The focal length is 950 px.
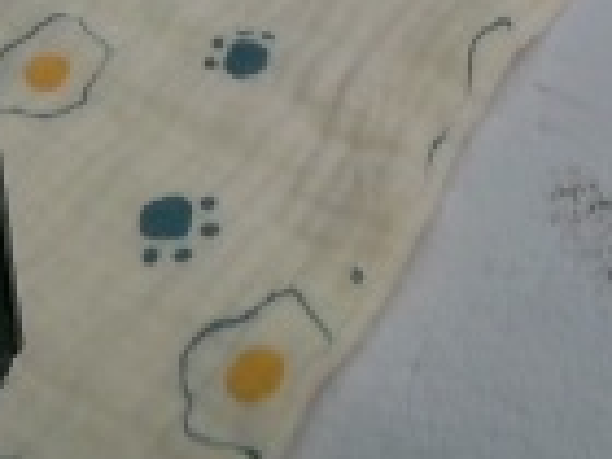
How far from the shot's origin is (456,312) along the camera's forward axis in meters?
0.161

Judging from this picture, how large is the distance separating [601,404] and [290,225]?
0.203 ft

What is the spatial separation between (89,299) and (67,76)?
0.062 meters

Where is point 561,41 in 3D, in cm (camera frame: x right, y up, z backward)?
(5.5, 4.0, -20.1)

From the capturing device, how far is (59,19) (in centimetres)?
22.1

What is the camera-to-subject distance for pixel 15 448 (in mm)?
152

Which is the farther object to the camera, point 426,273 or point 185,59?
point 185,59

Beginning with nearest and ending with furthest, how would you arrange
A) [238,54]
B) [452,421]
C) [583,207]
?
[452,421] < [583,207] < [238,54]

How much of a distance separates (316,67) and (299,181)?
33mm

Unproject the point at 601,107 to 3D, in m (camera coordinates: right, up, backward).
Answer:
(0.059, 0.024, -0.188)

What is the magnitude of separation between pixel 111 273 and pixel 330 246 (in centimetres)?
4.0

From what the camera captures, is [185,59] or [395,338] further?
[185,59]

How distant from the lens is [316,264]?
17.0 centimetres

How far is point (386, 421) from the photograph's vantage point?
14.9 centimetres

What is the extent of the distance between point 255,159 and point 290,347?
44 millimetres

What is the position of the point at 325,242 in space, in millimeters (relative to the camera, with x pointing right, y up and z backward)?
(4, -2, -172)

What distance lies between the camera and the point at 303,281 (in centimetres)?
16.8

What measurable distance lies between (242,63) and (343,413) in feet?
0.285

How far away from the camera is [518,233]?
0.170 m

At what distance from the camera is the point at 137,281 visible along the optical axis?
171 mm

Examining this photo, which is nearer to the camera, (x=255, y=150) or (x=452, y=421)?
(x=452, y=421)

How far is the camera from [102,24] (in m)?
0.219

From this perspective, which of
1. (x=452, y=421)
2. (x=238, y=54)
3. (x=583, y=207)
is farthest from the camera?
(x=238, y=54)
